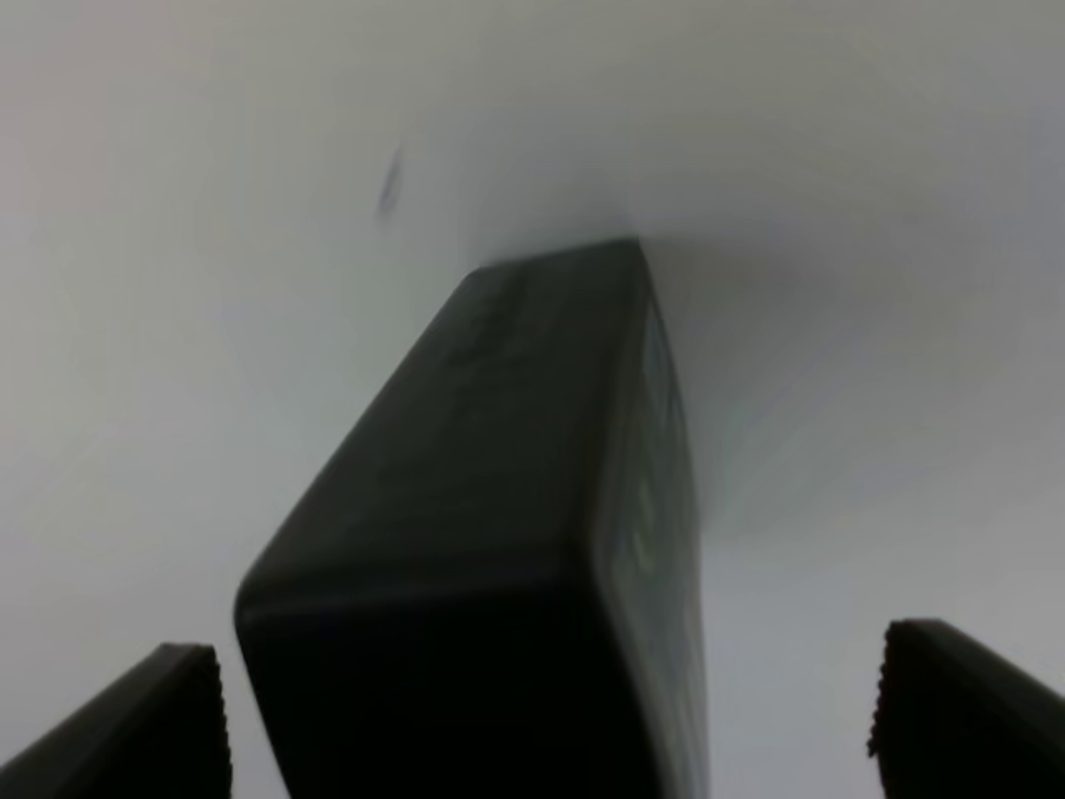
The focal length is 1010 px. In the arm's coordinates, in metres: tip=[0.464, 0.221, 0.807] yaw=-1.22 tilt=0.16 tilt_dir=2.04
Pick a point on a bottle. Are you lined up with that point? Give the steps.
Bottle: at (501, 533)
Going straight down, the gripper lands at: (615, 406)
Offset right in the image ≈ -0.003 m
Offset up in the image ≈ 0.033 m, ignoring height (the point only appears below the landing spot because of the viewpoint)
Image right, in the arm's axes = (cos(yaw), sin(yaw)) = (cos(-1.22), sin(-1.22)) = (0.344, -0.939)
Image up, in the arm's axes = (-sin(yaw), cos(yaw)) = (0.939, 0.344)
Move = offset right * image right + offset up * image up = -0.003 * (0.344, -0.939) + 0.033 * (0.939, 0.344) = (0.030, 0.014) m
New position = tip + move = (0.464, 0.221) + (0.030, 0.014) = (0.494, 0.235) m
Distance to move = sqrt(0.030^2 + 0.014^2) = 0.033 m
Lined up (within 0.02 m)? 0.033 >= 0.02, so no
